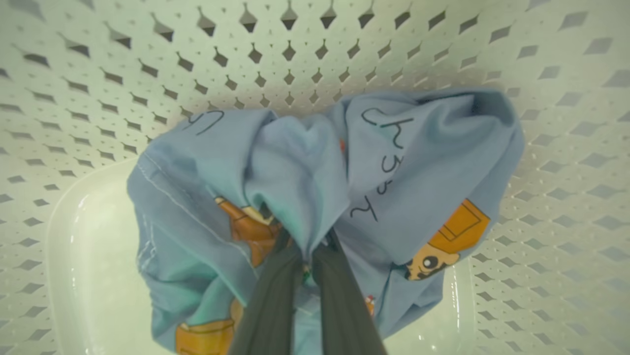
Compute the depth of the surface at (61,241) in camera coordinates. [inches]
Estimated at 4.2 inches.
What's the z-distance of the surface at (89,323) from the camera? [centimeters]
Looks like 10.8 centimeters.
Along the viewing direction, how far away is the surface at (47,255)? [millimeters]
Estimated at 106 millimeters.
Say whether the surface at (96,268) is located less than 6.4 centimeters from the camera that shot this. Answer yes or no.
No.
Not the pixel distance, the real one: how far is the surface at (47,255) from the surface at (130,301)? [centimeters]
It comes to 4.4 centimeters.
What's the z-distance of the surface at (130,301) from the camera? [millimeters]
Roughly 112 millimeters.
